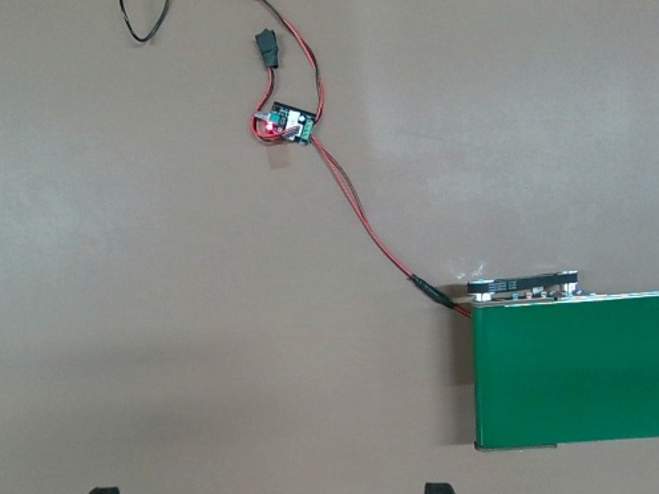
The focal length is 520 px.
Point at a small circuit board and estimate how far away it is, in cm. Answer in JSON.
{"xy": [284, 117], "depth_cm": 55.8}
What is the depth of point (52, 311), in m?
0.604
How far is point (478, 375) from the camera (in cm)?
52.9
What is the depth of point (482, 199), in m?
0.571
